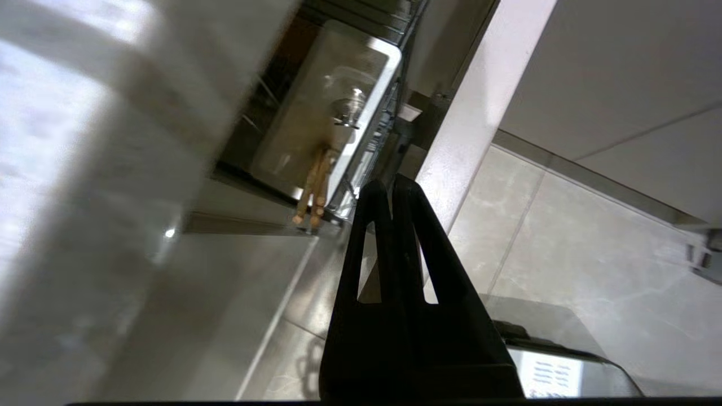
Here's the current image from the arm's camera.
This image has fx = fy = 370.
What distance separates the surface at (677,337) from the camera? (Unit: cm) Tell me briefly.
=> 83.5cm.
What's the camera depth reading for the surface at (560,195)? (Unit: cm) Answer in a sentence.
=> The depth is 86.9cm.
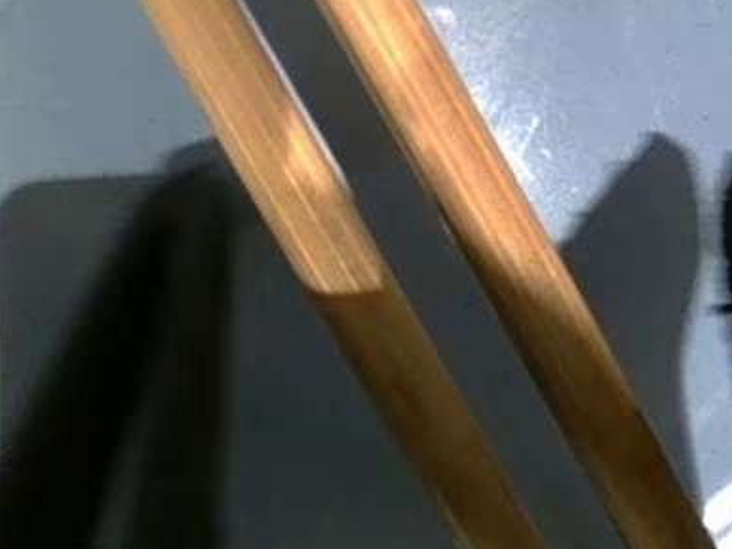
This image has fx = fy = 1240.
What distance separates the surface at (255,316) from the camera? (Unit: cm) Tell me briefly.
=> 13.1cm.
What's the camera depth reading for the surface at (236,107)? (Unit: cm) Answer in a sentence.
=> The depth is 10.9cm.
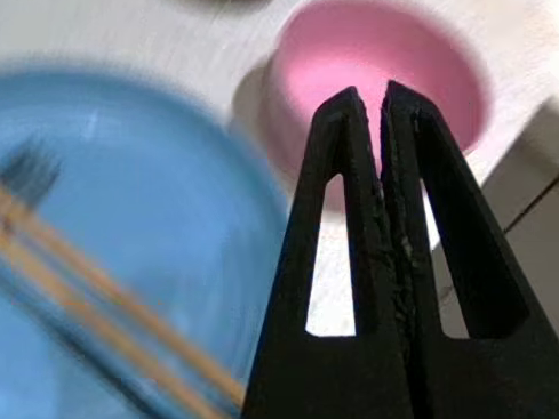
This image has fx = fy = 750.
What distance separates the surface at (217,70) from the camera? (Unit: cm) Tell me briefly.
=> 41.4cm.
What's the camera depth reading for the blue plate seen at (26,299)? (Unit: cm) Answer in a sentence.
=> The depth is 31.6cm.
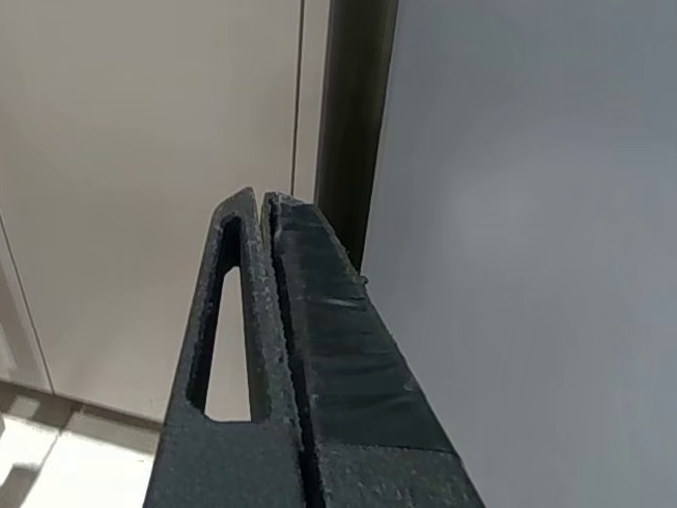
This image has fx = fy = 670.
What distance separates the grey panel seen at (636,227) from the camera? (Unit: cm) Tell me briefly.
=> 43.7cm.
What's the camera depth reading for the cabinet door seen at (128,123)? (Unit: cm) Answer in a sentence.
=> The depth is 55.0cm.
